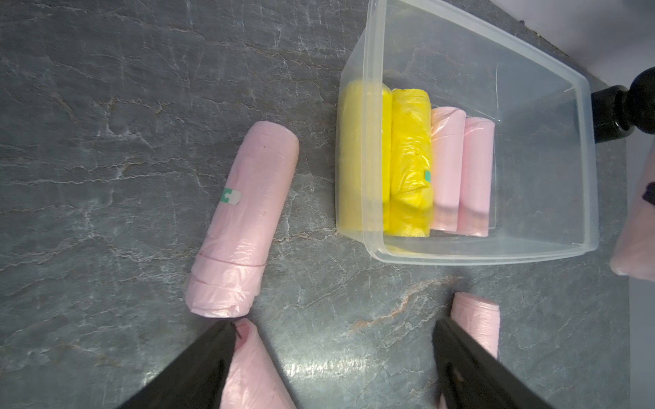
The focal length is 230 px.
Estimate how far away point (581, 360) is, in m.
0.409
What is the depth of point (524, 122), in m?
0.383
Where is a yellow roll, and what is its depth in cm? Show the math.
Pixel: (410, 188)
Endpoints: (408, 236), (415, 89)
Size in pixels = sqrt((415 - 408)^2 + (236 - 89)^2) = 147 px
Real size ≈ 13.8 cm
Distance = focal length * real size / size in pixels = 230 * 13.8 / 147 = 21.6 cm
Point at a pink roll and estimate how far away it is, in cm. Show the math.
Pixel: (230, 259)
Endpoints: (215, 212), (275, 230)
Size in pixels = sqrt((275 - 215)^2 + (230 - 212)^2) = 63 px
Real size ≈ 4.5 cm
Distance = focal length * real size / size in pixels = 230 * 4.5 / 63 = 16.4 cm
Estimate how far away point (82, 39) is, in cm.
17.7
